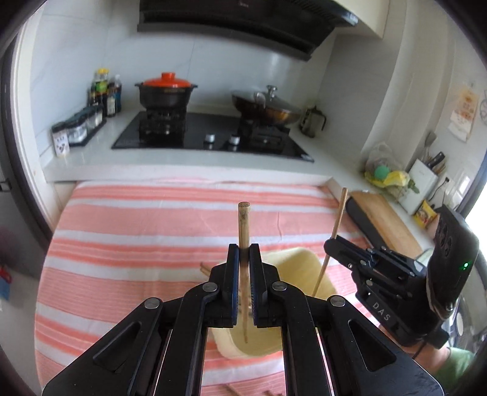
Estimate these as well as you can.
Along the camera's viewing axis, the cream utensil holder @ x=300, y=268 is 27.9cm out.
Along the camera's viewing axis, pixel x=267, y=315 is 6.6cm out.
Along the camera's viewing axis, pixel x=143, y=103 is 56.8cm out.
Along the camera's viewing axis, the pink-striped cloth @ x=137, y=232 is 35.7cm out.
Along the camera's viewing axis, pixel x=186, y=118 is 77.6cm out.
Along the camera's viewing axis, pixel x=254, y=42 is 66.7cm out.
